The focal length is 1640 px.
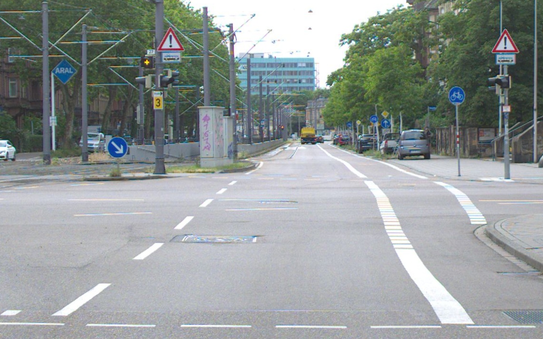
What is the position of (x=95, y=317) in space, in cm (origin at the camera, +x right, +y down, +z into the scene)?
(-138, 116, 1299)

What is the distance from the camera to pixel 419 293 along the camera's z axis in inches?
598

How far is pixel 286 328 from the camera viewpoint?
12.3 m

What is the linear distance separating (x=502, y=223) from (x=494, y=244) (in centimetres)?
374

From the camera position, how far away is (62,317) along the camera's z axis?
13077 millimetres

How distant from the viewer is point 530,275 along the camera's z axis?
714 inches

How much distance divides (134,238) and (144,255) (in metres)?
2.76

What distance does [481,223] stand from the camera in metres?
26.1

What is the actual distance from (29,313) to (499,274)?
6.43 meters

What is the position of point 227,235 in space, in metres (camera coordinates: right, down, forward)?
(-0.63, 0.94, 23.39)

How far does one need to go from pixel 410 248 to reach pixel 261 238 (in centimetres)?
244

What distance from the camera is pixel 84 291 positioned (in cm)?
1513

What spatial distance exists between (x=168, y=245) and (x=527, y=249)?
15.2ft

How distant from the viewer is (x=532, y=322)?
41.9ft

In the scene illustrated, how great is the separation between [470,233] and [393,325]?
39.2 feet

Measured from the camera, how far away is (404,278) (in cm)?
1718

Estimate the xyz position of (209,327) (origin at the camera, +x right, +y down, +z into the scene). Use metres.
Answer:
(-0.46, 1.17, 12.27)

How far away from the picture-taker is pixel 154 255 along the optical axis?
1952cm
